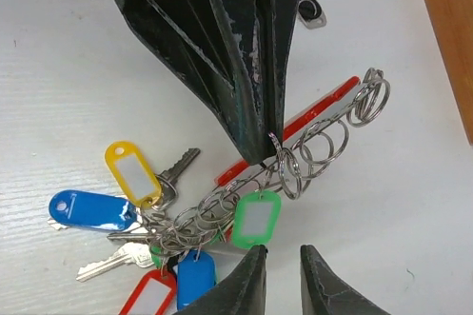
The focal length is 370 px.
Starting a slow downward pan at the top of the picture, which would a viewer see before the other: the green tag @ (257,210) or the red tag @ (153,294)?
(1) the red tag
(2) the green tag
(2)
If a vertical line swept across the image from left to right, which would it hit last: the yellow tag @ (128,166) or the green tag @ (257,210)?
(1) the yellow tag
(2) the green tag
(2)
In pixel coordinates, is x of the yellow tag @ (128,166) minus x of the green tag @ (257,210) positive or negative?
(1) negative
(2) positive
(1)
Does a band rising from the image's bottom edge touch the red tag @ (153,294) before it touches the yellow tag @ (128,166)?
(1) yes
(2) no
(1)
